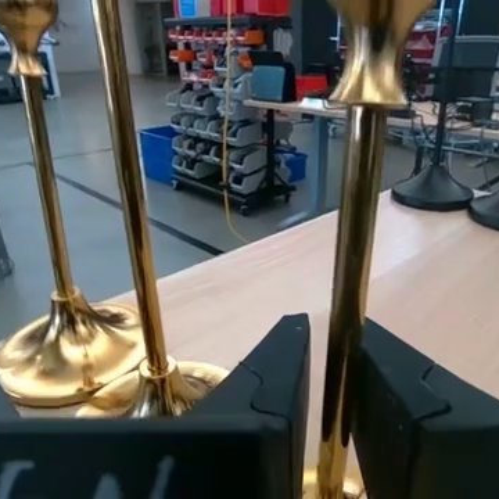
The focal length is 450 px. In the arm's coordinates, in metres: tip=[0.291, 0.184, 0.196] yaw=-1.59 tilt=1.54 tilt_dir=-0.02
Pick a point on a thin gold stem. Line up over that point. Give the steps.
Thin gold stem: at (349, 277)
Spot straight below the gripper: (314, 497)
Gap right in the picture ≈ 0.000 m
Gap up in the picture ≈ -0.025 m (measured parallel to the ground, though from here the point appears above the landing spot)
Picture right, in the arm's axes = (cos(yaw), sin(yaw)) = (cos(-1.59), sin(-1.59)) = (-0.019, -1.000)
Picture up, in the arm's axes = (-sin(yaw), cos(yaw)) = (1.000, -0.019)
Move = gap right · picture right + gap up · picture up = 0.000 · (-0.019, -1.000) + (-0.025) · (1.000, -0.019) = (-0.025, 0.000) m
Target = tip + move = (0.291, 0.184) + (-0.025, 0.000) = (0.266, 0.184) m
Distance to move = √((-0.025)² + 0.000²) = 0.025 m
Lined up to begin with (within 0.02 m)? 0.025 ≥ 0.02, so no
